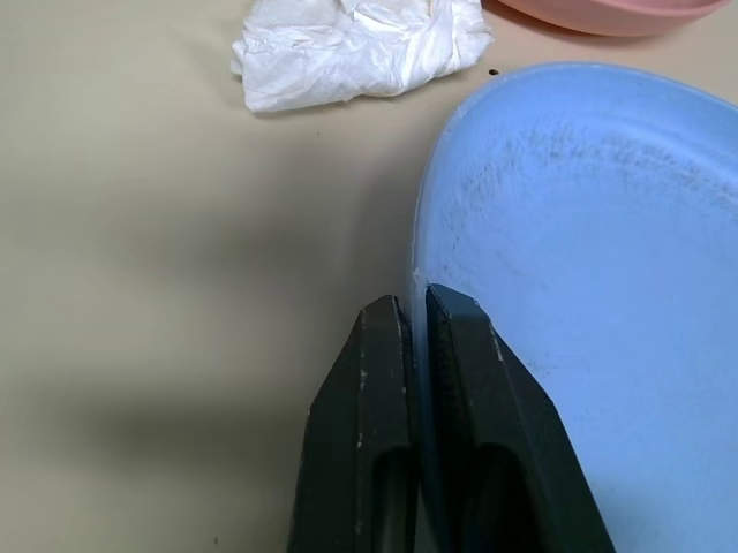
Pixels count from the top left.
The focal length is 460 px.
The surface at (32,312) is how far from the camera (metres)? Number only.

0.103

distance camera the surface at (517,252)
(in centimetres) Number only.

12.9

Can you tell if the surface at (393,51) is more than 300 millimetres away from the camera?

Nope

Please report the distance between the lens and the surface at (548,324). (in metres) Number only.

0.121

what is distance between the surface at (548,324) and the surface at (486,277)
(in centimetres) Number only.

2.1

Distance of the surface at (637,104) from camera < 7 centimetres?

Nope

